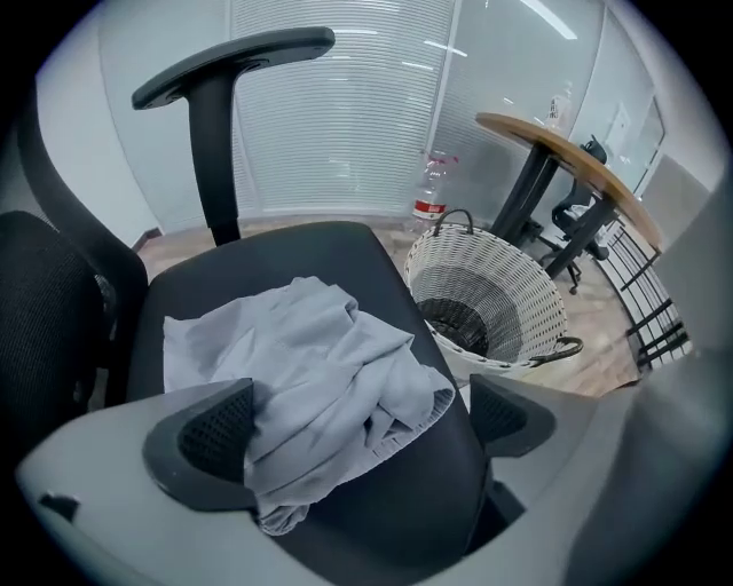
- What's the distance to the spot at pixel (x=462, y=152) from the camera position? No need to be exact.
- 84 cm
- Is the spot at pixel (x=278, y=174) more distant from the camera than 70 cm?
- yes
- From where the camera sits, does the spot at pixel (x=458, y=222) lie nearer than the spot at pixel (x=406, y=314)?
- no
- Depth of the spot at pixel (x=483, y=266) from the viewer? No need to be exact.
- 49 cm
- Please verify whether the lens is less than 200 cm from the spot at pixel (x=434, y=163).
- yes
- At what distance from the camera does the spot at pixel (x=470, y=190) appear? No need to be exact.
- 106 cm
